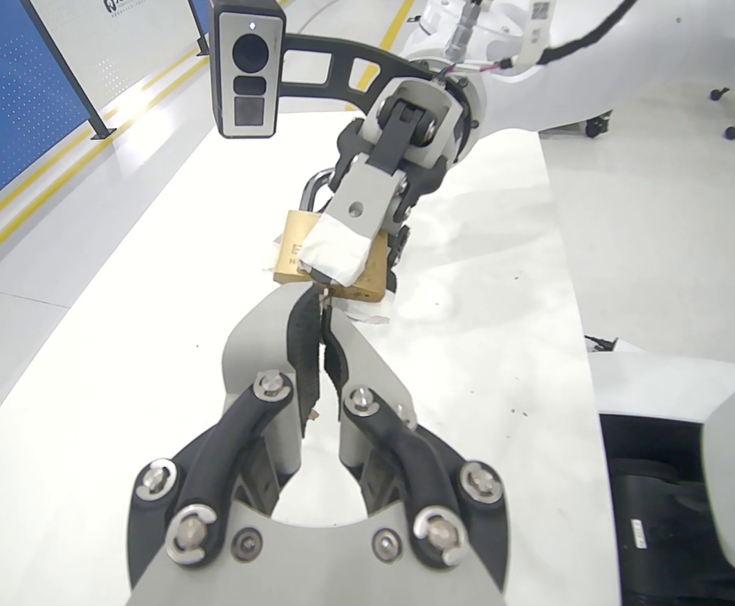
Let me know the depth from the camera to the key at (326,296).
Estimated at 128mm.
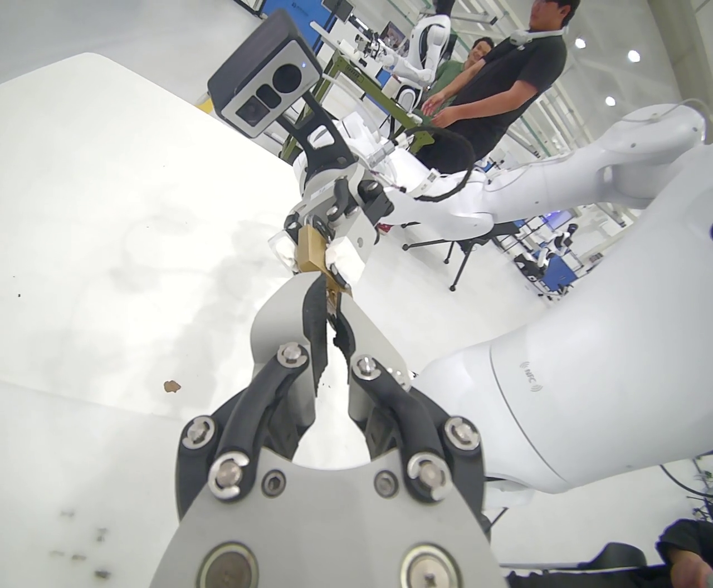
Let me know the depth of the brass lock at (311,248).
Estimated at 133mm.
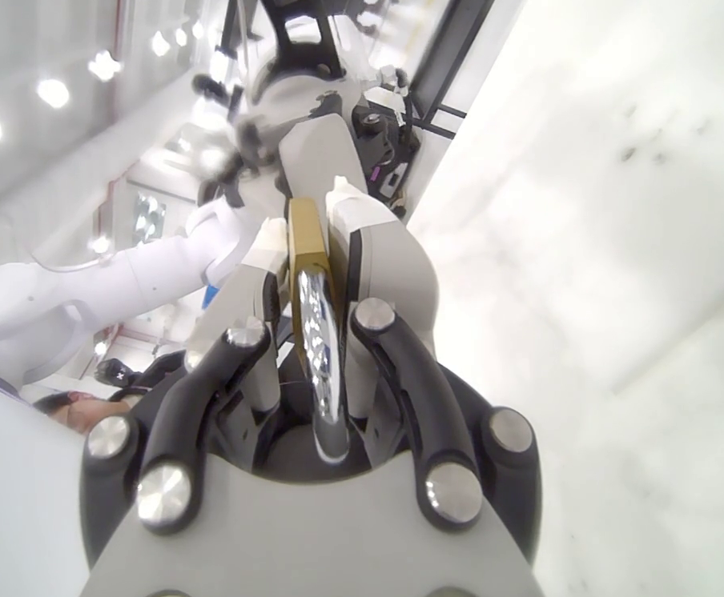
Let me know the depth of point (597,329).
Estimated at 257mm.
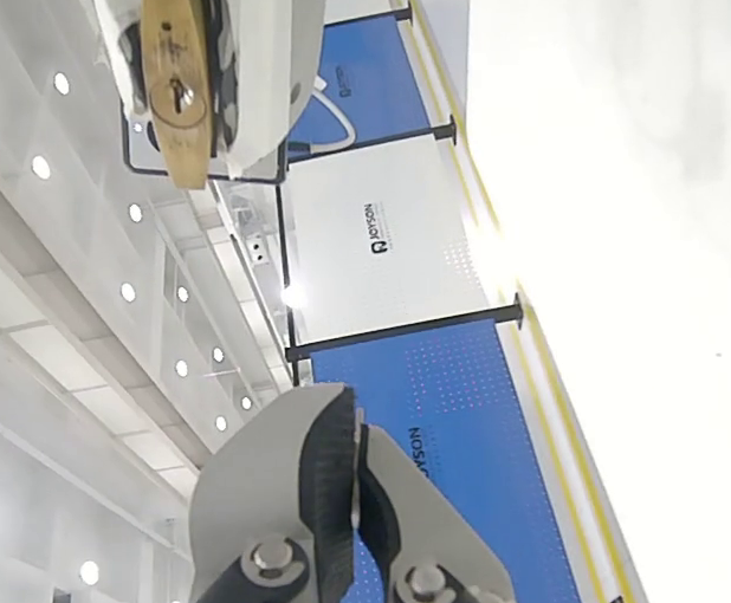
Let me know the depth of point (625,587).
Estimated at 1825mm.
